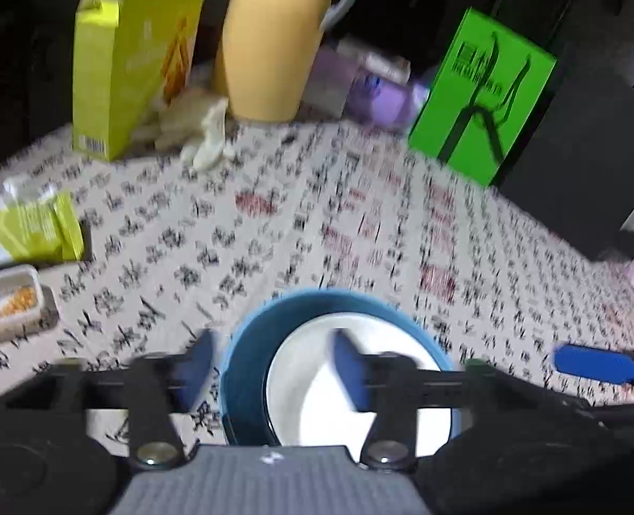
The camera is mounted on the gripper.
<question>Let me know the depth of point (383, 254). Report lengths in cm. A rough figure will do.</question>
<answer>43 centimeters</answer>
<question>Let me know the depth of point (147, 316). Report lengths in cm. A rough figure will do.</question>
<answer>27 centimeters</answer>
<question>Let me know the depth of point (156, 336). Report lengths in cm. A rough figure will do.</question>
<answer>26 centimeters</answer>
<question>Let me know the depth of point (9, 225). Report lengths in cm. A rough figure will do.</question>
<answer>23 centimeters</answer>
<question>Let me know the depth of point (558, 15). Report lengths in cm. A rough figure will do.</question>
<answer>224 centimeters</answer>
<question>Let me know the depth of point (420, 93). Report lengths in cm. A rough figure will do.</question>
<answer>65 centimeters</answer>
